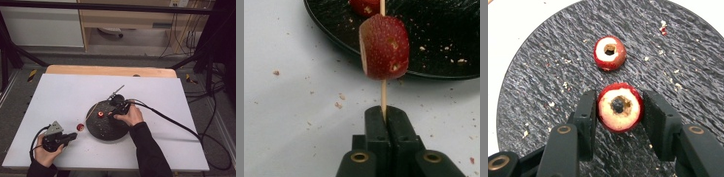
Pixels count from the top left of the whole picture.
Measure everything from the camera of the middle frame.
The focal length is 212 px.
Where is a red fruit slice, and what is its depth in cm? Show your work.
Location: (385, 48)
Endpoints: (360, 50), (409, 42)
Apparent size = √((409 − 360)² + (50 − 42)²) = 50 px
Real size ≈ 2.1 cm
Depth = focal length × real size ÷ apparent size = 212 × 2.1 ÷ 50 = 8.9 cm
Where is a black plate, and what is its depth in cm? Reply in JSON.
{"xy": [466, 39], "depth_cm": 20.4}
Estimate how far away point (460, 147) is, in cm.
14.8
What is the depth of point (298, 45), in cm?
18.0
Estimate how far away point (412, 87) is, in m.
0.17
